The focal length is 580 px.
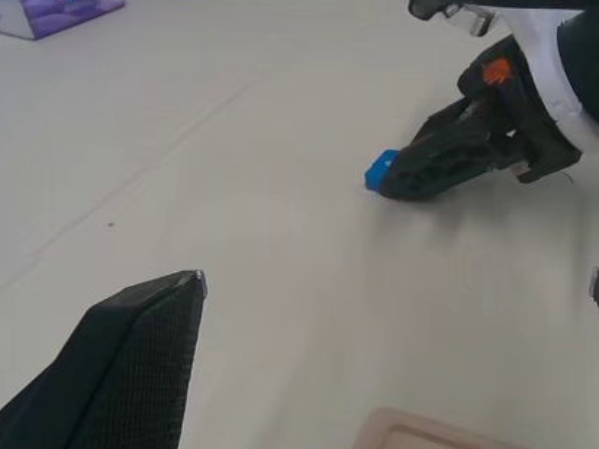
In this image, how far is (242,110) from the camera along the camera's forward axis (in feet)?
1.434

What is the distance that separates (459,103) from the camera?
0.284 m

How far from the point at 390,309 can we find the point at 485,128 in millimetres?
93

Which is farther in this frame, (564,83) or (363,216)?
(363,216)

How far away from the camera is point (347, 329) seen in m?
0.244

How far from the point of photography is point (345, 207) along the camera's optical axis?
1.020 ft

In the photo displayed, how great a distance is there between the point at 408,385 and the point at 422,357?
0.050 ft

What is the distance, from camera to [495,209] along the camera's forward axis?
0.967ft

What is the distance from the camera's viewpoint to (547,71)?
22.5 cm

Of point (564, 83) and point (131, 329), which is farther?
point (564, 83)

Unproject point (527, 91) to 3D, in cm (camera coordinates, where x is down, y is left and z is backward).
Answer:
(-5.7, -9.7, -23.6)

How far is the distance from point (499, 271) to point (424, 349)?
0.058 m

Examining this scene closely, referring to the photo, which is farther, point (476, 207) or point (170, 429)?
point (476, 207)

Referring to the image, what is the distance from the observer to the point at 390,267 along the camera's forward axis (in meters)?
0.270

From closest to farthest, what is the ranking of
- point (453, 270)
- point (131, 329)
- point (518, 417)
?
point (131, 329) < point (518, 417) < point (453, 270)

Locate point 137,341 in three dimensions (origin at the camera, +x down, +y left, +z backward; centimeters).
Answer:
(1.5, 2.1, -7.6)

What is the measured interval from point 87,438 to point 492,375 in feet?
0.601

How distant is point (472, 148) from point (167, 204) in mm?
176

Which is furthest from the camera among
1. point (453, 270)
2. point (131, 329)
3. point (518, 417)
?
point (453, 270)

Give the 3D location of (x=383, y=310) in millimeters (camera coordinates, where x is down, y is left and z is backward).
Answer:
(38, -37, -249)

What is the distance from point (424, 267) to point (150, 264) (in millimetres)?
138

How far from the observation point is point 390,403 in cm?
21.2

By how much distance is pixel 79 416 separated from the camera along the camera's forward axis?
0.063m
